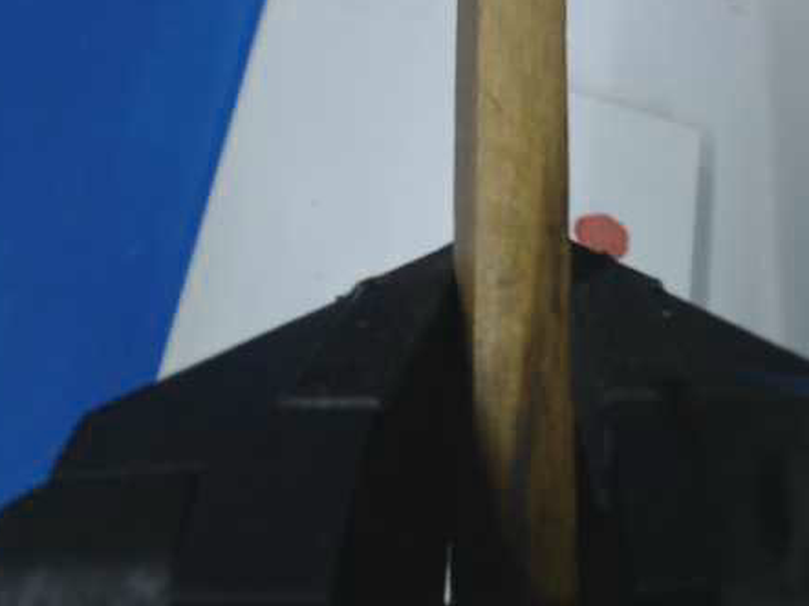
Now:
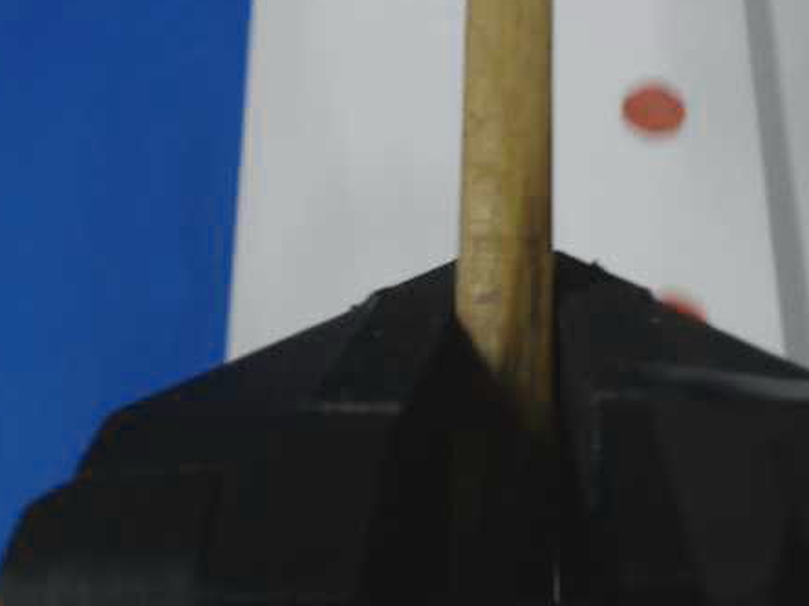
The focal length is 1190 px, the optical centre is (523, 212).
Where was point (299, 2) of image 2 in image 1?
[249, 212]
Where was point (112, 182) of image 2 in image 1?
[9, 367]
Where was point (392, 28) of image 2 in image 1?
[338, 262]
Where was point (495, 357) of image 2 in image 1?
moved
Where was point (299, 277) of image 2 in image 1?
hidden
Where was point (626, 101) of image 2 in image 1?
hidden
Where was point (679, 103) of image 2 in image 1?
hidden
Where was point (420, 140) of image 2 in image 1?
hidden
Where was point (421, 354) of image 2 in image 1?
on the gripper
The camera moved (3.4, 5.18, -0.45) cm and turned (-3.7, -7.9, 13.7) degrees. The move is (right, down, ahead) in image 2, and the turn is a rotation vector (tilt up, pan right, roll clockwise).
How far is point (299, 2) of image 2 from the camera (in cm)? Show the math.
Match in image 1: (249, 212)
Lens distortion: small
Corrected for the turn = (249, 212) rotated by (3.7, 7.9, -13.7) degrees = (414, 181)
Shift in y = 181 - 2 = 179 px
Pixels from centre = 181 - 212 = -31 px
Depth = (focal length · move down - pixels from centre · move ahead) / shift = (1190 · 5.18 - (-31) · (-0.45)) / 179 = (6164.2 - 13.95) / 179 = 6150.25 / 179 = 34.4 cm
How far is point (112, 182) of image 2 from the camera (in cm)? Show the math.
Match in image 1: (9, 367)
Lens distortion: small
Corrected for the turn = (9, 367) rotated by (3.7, 7.9, -13.7) degrees = (235, 377)
Shift in y = 377 - 182 = 195 px
Pixels from centre = 377 - 212 = 165 px
Depth = (focal length · move down - pixels from centre · move ahead) / shift = (1190 · 5.18 - 165 · (-0.45)) / 195 = (6164.2 - (-74.25)) / 195 = 6238.45 / 195 = 32.0 cm
